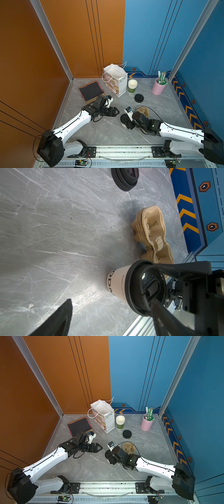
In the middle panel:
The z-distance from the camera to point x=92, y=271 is 23.2 centimeters.
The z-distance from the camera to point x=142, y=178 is 36.4 centimeters.
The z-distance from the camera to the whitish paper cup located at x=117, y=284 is 18.5 centimeters.
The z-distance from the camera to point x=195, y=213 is 53.1 centimeters.
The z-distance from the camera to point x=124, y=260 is 29.0 centimeters.
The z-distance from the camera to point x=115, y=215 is 28.2 centimeters.
